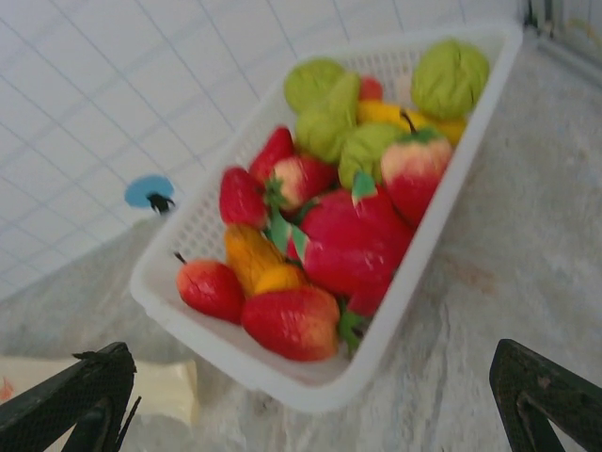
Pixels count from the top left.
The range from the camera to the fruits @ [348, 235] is 26.6 cm.
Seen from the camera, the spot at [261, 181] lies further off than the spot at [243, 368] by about 14.5 cm.
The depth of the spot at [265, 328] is 26.6 cm.
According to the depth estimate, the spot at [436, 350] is 28.3 cm from the camera.
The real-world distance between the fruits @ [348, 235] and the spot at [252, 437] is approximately 19.4 cm.
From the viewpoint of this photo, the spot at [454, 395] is 25.9 cm away.
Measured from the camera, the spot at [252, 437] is 31.2 cm away.
